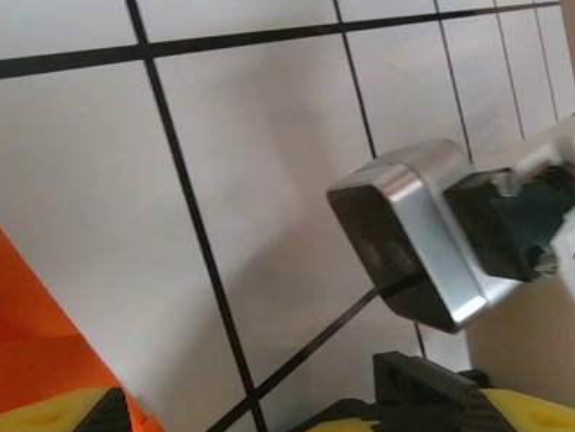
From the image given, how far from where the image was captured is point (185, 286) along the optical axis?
5.97 inches

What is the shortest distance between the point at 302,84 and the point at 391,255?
8.2cm

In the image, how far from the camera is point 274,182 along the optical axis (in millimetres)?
183

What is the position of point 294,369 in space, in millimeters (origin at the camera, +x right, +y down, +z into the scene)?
(2, 48, 182)

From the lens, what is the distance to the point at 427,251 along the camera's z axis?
0.130m

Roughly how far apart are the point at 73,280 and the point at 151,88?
0.053 metres

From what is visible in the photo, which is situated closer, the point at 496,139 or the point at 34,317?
the point at 34,317

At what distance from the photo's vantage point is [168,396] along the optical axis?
144mm

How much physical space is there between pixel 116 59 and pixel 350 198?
2.66 inches

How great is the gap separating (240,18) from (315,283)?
0.291ft

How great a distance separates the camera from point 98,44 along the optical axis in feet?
0.451

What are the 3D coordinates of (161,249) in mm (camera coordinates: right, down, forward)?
(-32, 8, 147)

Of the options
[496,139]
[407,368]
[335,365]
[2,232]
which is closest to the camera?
[2,232]

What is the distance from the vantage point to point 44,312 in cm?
12.0

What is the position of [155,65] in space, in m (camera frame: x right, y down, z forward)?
(-0.034, -0.039, 0.150)

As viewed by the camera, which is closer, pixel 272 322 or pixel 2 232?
pixel 2 232

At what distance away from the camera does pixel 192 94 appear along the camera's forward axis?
0.160m

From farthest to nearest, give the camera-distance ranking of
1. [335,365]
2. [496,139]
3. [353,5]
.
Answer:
1. [496,139]
2. [353,5]
3. [335,365]

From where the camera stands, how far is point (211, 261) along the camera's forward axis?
0.523ft

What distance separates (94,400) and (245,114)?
109 millimetres

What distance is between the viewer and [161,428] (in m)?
0.140

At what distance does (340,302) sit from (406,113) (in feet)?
0.328

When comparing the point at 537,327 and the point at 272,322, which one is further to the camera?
the point at 272,322
